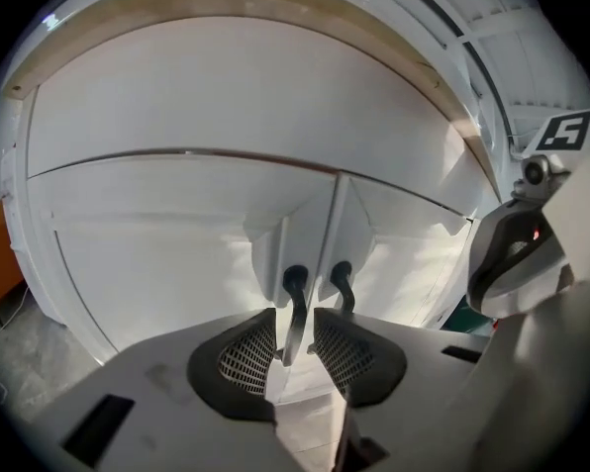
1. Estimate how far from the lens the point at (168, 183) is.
About 8.3 centimeters.
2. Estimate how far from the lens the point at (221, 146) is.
About 8.1 centimeters.
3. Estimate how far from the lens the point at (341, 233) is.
About 11.9 centimeters.
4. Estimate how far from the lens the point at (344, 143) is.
About 7.8 centimeters.
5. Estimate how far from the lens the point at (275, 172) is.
About 9.7 centimeters.
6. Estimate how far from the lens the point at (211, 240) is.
About 10.5 centimeters.
